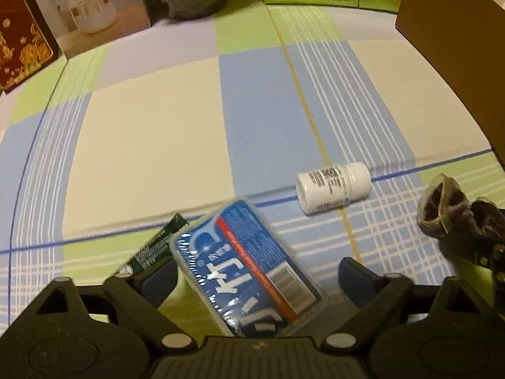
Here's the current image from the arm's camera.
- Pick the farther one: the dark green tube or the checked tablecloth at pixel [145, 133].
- The checked tablecloth.
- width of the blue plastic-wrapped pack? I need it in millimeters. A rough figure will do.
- Around 51 millimetres across.
